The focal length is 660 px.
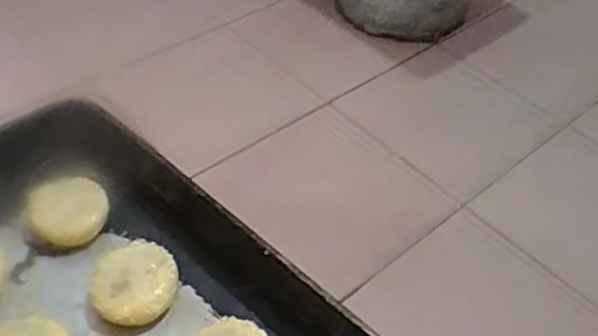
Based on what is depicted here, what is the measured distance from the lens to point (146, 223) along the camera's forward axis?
514 millimetres

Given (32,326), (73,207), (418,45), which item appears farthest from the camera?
(418,45)

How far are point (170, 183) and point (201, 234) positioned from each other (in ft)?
0.162

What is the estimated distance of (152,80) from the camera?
1.999 m

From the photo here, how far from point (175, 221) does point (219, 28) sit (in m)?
1.462

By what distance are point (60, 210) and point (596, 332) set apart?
4.340ft

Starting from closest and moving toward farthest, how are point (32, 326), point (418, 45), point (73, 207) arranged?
point (32, 326) → point (73, 207) → point (418, 45)

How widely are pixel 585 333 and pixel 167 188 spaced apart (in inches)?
50.06

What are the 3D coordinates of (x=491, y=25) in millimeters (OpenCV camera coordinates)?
(556, -412, 1886)

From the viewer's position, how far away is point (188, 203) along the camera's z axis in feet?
1.651

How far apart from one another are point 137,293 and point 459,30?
5.515 feet

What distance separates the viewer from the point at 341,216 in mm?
1780

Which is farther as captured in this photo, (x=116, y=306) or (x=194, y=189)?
(x=194, y=189)

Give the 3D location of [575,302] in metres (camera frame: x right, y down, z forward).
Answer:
(0.632, 0.307, 1.508)

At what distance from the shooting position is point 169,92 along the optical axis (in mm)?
1991

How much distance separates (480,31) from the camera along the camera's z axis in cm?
194.5

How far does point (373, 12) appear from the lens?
188.3 centimetres

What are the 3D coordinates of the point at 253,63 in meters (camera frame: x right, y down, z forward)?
(-0.129, -0.299, 1.868)

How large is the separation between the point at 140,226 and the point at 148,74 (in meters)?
1.556

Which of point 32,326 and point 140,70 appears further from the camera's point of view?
point 140,70

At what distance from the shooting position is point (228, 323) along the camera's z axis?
0.438m

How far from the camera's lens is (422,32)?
6.436 ft

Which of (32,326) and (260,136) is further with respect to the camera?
(260,136)
